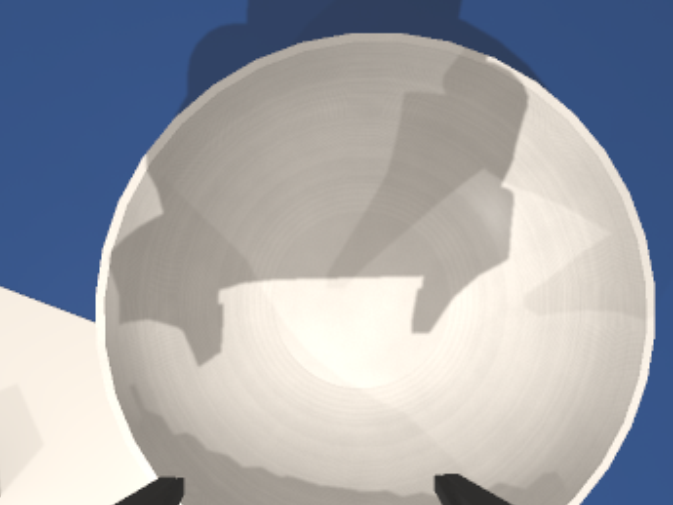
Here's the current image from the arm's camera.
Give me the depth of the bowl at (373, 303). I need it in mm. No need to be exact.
Measured from the camera, the bowl at (373, 303) is 224 mm away.
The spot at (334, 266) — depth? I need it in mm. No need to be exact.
The spot at (334, 266) lies at roughly 223 mm from the camera.
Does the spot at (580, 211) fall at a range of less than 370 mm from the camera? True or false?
True.
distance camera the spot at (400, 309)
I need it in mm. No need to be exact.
The camera sees the spot at (400, 309) at a depth of 225 mm.
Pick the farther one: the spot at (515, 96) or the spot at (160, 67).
Out of the spot at (515, 96) and the spot at (160, 67), the one further from the camera is the spot at (160, 67).
